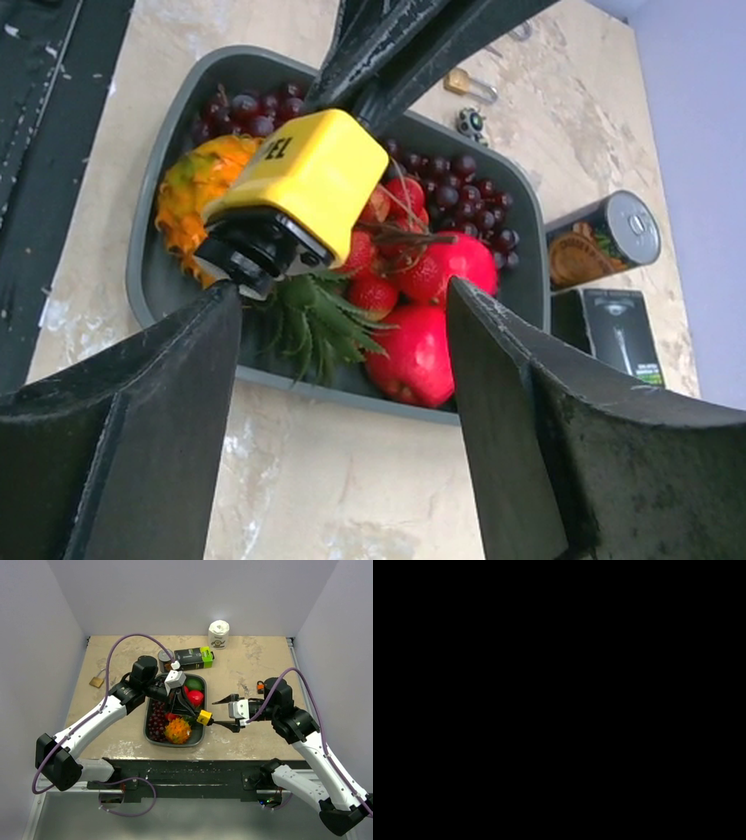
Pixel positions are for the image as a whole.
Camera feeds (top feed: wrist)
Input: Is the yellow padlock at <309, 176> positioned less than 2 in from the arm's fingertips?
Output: Yes
